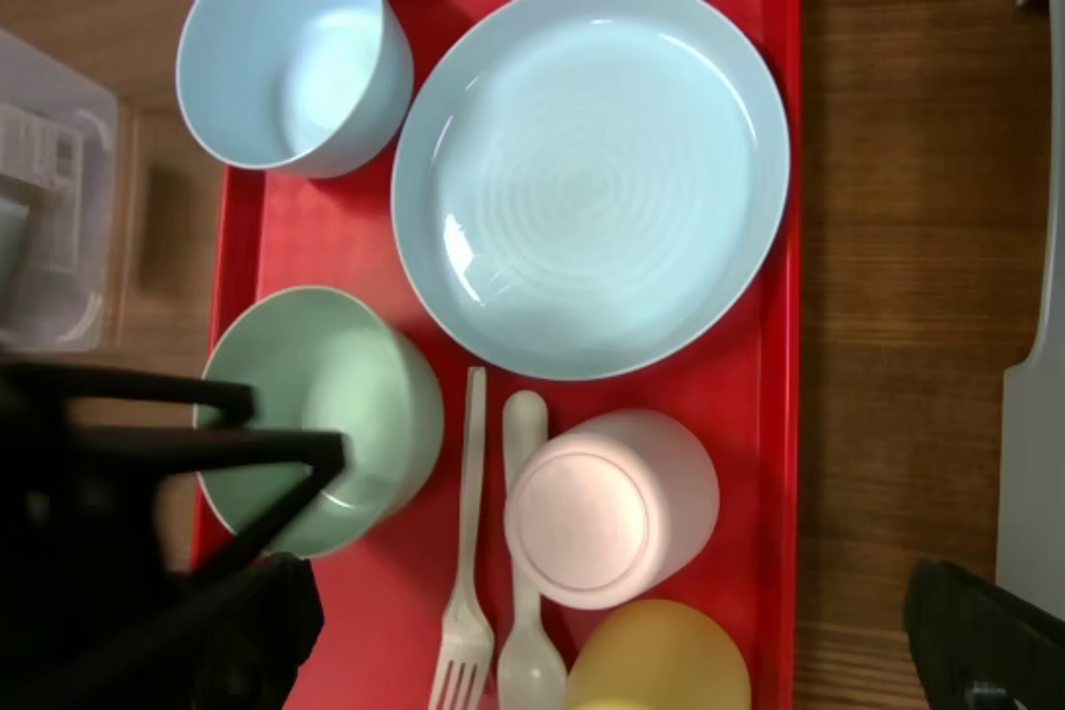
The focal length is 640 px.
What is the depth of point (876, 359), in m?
0.270
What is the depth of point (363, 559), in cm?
31.9
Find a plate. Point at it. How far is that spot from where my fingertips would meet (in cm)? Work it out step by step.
Where the fingertips would meet: at (609, 588), depth ~ 9.5 cm
Plate: at (592, 158), depth ~ 30.5 cm
Ahead = object depth - fingertip depth = 30.5 - 9.5 = 21.0 cm
Right of the fingertips ~ -0.9 cm
Down from the fingertips ~ -12.7 cm
Total distance = sqrt(ahead**2 + right**2 + down**2) = sqrt(21.0**2 + (-0.9)**2 + (-12.7)**2) = 24.6 cm
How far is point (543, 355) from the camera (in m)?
0.297
